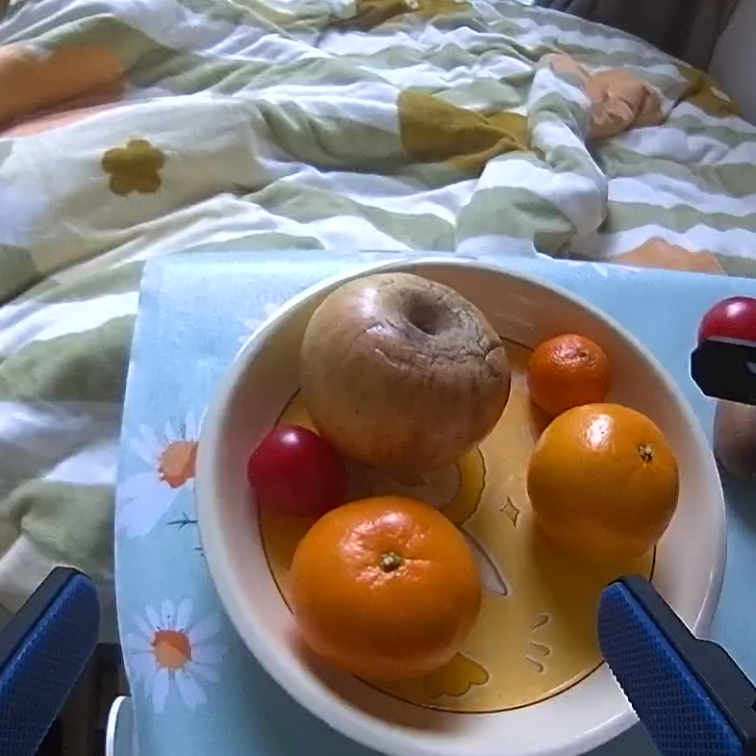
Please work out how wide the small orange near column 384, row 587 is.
2.2 in.
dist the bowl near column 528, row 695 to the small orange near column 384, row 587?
3.1 in.
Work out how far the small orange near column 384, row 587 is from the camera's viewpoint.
6.1 in.
